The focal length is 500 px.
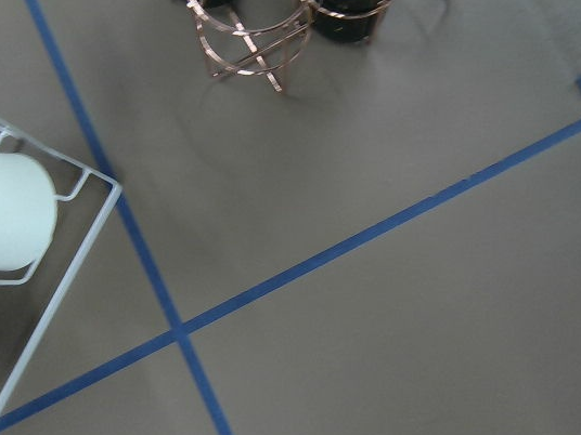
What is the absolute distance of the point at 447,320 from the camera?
1.358ft

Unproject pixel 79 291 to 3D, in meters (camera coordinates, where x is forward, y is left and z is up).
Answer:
(0.411, 0.171, -0.060)

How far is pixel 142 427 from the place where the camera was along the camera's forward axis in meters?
0.40

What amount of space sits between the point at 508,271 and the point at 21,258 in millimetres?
367

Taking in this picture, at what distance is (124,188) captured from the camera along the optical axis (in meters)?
0.42

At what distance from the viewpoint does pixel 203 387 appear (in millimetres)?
402

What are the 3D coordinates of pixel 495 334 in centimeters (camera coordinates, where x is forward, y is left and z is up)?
(41.3, -16.8, -9.6)

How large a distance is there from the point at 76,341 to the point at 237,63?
0.27 meters

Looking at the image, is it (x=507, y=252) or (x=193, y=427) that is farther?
(x=507, y=252)

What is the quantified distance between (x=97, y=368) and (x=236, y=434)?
0.402 ft

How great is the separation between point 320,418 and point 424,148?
0.24 m

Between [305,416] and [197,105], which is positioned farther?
[197,105]

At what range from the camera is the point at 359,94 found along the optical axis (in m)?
0.44

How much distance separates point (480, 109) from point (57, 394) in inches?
16.65

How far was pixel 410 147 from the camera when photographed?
0.43 meters

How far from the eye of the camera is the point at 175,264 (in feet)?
1.36

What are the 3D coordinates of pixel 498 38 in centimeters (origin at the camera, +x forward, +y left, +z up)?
(45.0, -18.7, 16.1)

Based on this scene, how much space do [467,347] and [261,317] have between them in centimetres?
16.9

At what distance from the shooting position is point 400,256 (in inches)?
16.56

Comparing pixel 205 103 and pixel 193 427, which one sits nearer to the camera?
pixel 193 427

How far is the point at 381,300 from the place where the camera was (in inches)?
16.34
